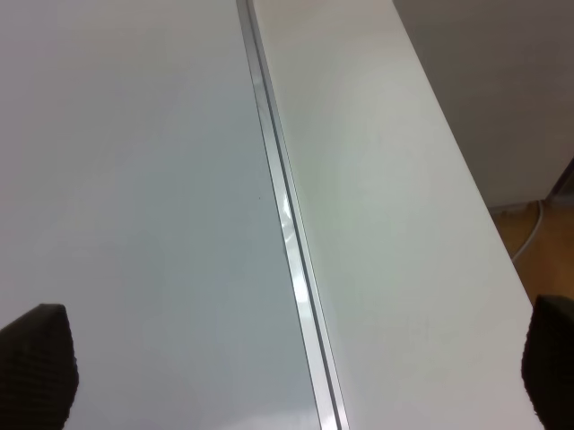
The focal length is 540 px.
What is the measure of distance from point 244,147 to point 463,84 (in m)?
0.56

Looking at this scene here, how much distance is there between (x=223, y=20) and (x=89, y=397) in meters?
0.41

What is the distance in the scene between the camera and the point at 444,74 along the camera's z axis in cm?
87.6

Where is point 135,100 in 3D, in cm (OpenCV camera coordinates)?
(-14.0, -10.5, 50.2)

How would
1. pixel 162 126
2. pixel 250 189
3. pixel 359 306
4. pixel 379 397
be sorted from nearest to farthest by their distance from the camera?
pixel 379 397 → pixel 359 306 → pixel 250 189 → pixel 162 126

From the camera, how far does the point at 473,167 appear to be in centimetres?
112.4

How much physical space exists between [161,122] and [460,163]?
26.1cm

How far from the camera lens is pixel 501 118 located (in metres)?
1.00

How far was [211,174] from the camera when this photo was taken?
0.45 meters

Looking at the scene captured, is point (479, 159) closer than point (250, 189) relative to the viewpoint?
No

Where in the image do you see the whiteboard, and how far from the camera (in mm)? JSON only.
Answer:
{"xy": [135, 179], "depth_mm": 442}

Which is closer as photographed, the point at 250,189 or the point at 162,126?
the point at 250,189

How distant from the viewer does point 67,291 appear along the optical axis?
37.6cm

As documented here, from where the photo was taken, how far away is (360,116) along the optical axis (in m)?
0.50

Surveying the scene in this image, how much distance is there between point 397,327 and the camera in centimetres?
36.6

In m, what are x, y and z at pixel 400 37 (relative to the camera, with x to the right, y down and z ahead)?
(0.117, -0.188, 0.579)

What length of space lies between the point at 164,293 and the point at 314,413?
0.13 m

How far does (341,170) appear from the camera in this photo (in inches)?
17.92
